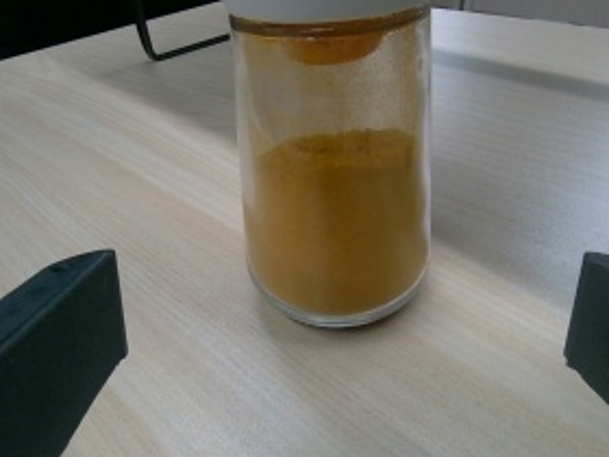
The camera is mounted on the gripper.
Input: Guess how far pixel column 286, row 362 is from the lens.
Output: Pixel column 286, row 362 sits about 185 millimetres away.
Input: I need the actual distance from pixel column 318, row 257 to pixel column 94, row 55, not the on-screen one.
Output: About 481 millimetres, straight-line.
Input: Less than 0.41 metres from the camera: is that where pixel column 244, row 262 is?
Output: yes
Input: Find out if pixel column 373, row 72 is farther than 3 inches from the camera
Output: yes
